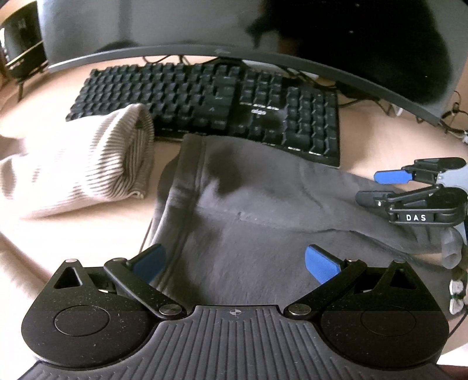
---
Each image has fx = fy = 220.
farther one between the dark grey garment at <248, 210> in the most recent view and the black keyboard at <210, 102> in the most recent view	the black keyboard
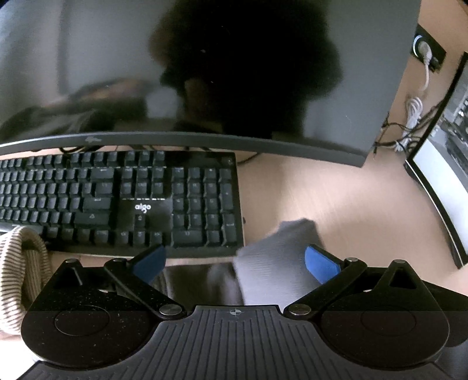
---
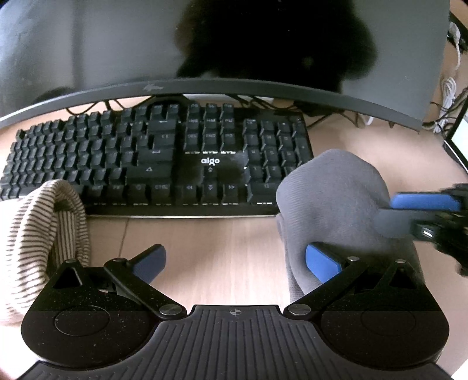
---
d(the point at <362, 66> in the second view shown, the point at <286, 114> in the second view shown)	0.10 m
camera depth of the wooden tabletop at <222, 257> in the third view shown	0.19 m
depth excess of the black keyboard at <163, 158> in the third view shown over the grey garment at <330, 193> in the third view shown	0.05 m
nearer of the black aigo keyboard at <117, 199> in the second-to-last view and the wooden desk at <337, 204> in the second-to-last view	the black aigo keyboard
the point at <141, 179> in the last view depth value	0.19 m
